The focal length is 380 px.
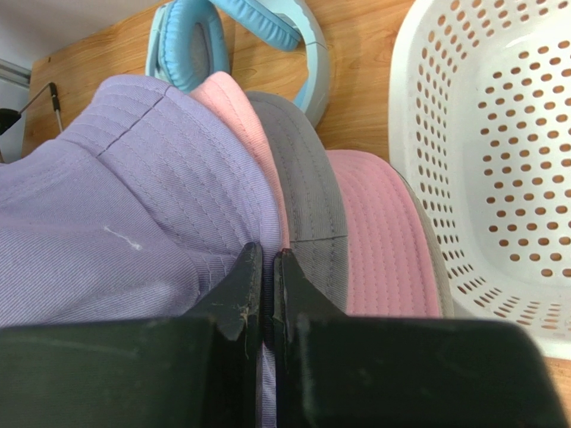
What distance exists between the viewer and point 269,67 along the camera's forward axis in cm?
42.2

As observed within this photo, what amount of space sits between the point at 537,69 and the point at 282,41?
209 mm

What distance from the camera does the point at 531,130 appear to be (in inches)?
11.09

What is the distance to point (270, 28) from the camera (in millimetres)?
343

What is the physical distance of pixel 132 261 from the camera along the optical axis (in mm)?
132

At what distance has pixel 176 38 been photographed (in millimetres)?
370

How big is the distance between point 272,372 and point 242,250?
42 mm

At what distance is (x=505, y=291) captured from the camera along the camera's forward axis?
10.55 inches

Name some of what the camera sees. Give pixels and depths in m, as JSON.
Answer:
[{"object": "white perforated plastic basket", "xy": [523, 179], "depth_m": 0.281}]

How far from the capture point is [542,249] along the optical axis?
0.885 ft

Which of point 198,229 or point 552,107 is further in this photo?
point 552,107

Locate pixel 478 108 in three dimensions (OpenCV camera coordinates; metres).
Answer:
(0.151, -0.083, 0.303)

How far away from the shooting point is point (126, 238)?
0.137 metres

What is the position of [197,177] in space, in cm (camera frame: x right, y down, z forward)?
(-3.4, -1.4, 14.8)

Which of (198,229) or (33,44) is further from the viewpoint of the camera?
(33,44)

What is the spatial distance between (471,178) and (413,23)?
0.405 feet

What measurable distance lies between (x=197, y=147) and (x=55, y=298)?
7.3 cm

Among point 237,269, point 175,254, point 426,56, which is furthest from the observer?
point 426,56
